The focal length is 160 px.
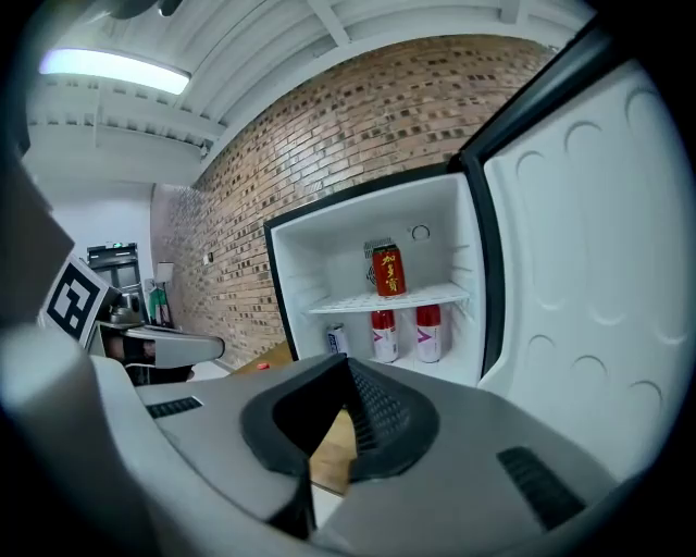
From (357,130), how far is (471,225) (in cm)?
86.0

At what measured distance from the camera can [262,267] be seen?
1.104 meters

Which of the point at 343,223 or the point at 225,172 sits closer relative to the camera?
the point at 343,223

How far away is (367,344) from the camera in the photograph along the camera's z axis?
1.641 feet

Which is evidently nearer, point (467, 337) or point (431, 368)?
point (467, 337)

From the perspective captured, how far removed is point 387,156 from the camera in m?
0.675

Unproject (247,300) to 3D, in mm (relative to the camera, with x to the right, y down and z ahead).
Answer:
(-839, 218, 1241)

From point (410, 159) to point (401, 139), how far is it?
11.7cm

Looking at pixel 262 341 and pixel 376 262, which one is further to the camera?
pixel 262 341

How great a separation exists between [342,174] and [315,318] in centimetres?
73.2

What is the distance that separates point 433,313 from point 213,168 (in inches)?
87.43

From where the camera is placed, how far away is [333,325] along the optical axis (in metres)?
0.450

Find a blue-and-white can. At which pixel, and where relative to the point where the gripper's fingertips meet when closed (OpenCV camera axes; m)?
[336,339], offset (-0.023, 0.119, 0.310)

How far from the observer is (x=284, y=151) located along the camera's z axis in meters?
0.890

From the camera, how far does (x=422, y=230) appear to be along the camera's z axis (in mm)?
416

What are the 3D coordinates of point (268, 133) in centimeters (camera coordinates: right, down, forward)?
(-58.9, -104.6, 91.9)

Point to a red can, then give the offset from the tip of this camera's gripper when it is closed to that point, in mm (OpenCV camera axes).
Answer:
(388, 271), offset (93, -60, 231)

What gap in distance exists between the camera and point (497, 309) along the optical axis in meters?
0.163

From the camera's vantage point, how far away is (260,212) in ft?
3.419
